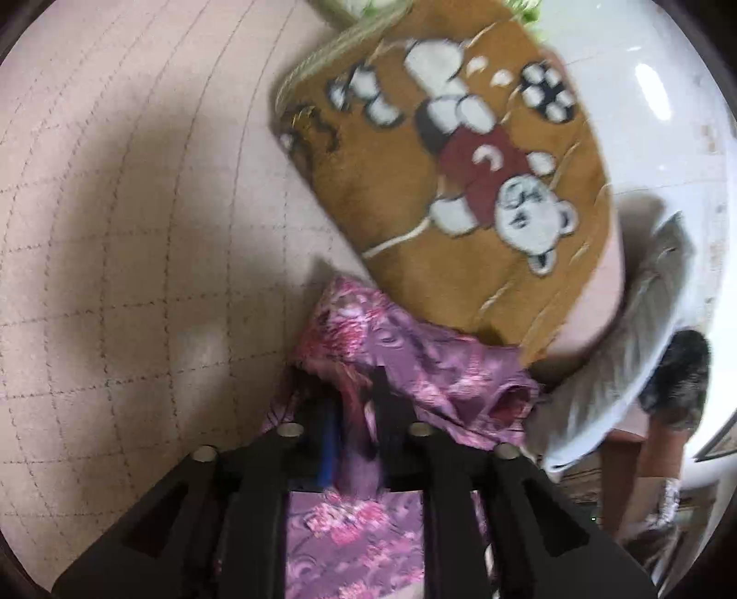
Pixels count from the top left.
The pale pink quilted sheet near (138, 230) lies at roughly 104 millimetres from the camera.
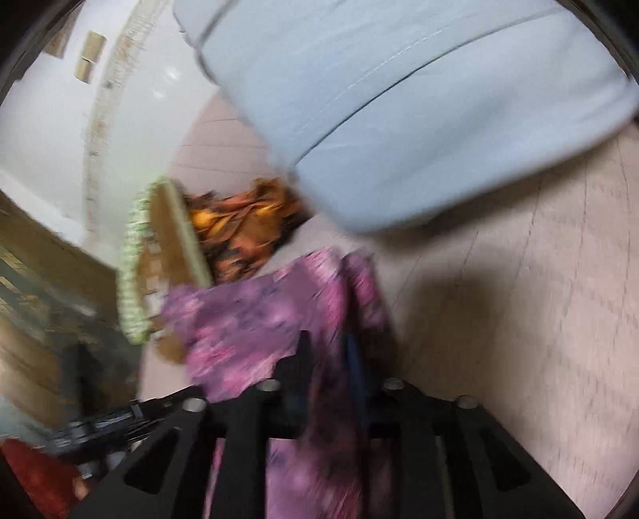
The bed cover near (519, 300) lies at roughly 92 millimetres from the camera.
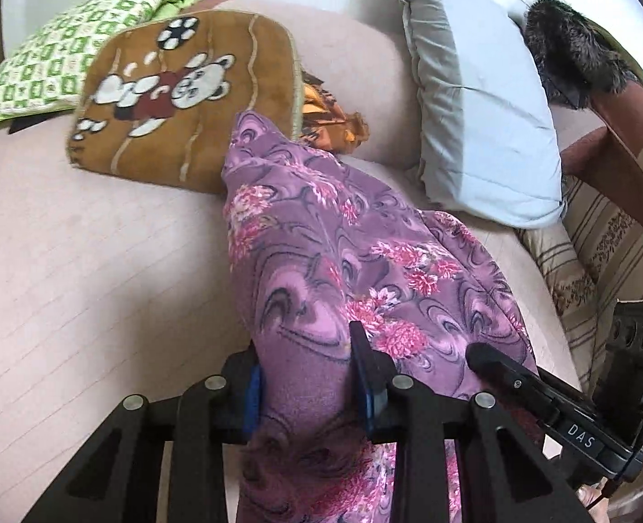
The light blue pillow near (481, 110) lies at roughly 318 millimetres from the camera.
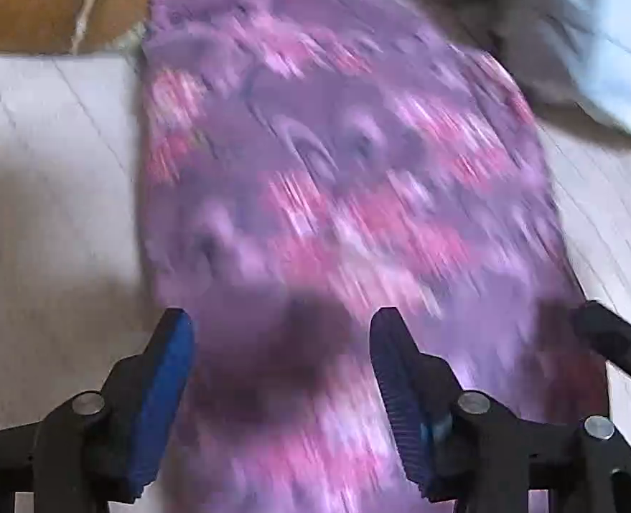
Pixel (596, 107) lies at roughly 267 millimetres from the camera.
